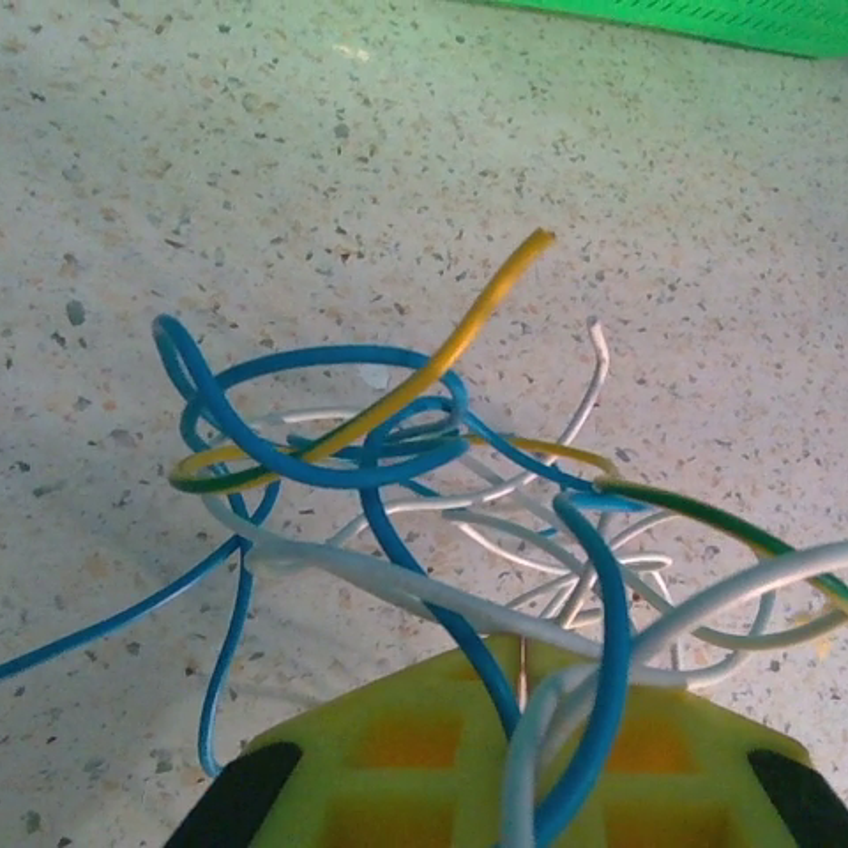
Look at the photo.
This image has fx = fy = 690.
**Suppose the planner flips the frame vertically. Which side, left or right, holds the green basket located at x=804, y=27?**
right

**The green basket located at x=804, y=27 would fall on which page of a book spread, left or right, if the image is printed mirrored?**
left

